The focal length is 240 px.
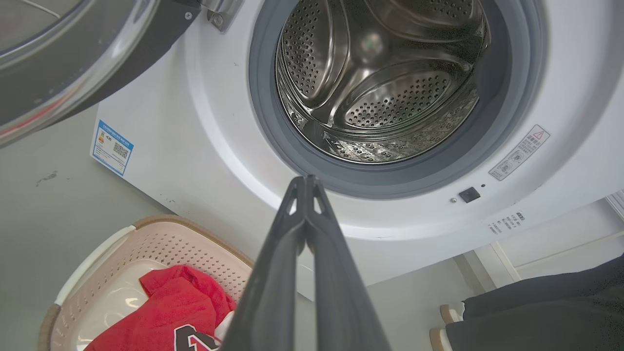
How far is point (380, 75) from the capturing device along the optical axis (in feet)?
2.155

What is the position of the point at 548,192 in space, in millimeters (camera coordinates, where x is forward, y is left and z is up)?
(308, -318, -31)

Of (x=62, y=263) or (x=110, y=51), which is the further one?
(x=62, y=263)

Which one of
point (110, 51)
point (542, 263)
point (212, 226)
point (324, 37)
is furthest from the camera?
point (542, 263)

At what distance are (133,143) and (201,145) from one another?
138 mm

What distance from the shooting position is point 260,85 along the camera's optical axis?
0.327 m

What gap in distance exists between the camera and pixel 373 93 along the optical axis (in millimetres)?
694

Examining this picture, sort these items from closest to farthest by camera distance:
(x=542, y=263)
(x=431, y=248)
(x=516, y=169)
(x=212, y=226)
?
1. (x=516, y=169)
2. (x=431, y=248)
3. (x=212, y=226)
4. (x=542, y=263)

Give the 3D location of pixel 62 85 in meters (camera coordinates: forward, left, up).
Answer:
(0.137, 0.148, 0.050)

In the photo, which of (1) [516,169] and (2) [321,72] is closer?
(1) [516,169]

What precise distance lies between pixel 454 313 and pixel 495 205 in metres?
1.016

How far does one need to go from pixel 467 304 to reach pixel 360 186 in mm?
1094

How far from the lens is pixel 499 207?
34.1 cm

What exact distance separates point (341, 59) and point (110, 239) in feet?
2.029

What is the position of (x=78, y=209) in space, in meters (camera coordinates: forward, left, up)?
(0.429, 0.426, -0.074)

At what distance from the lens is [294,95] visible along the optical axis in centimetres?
73.6

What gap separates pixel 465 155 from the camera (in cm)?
32.3

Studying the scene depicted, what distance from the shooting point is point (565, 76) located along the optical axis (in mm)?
245

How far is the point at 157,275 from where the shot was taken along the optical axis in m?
0.437

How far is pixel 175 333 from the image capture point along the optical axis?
34.5 centimetres

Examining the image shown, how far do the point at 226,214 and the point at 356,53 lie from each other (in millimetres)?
510

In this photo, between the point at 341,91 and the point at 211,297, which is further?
the point at 341,91

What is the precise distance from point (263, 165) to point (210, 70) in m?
0.163
